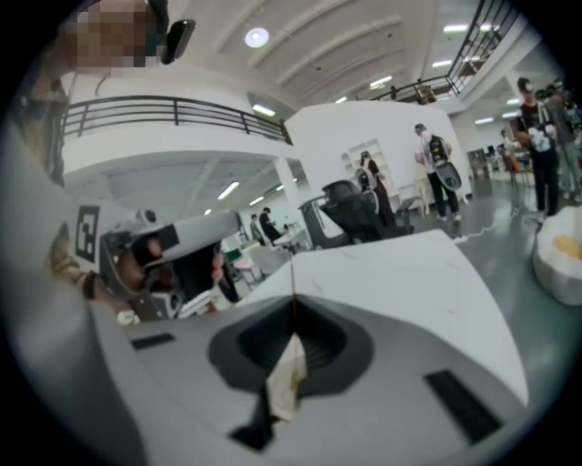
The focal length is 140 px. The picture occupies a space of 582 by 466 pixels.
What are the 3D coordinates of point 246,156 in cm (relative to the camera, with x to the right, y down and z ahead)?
(-96.9, -145.9, 245.2)

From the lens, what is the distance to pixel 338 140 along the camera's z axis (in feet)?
9.43

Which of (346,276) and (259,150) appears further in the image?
(259,150)

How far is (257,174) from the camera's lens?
13.312 ft

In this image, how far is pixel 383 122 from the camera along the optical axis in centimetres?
223.1

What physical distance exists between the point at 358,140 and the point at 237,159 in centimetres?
281.1

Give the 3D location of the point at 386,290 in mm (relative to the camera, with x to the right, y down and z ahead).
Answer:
(220, 148, 275)

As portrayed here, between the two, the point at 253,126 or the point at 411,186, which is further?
the point at 253,126

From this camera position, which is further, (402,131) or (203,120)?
(402,131)

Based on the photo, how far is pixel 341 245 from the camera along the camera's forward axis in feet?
8.39

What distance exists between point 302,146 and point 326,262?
375.8 centimetres

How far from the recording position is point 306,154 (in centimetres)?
342.8

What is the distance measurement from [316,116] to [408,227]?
3.55m

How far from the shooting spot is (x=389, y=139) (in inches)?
90.24

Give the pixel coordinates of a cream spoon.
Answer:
[285, 379]

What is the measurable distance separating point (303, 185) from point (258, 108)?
3648mm

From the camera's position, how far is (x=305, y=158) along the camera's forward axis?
3505 millimetres

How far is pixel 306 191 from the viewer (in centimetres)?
588.4
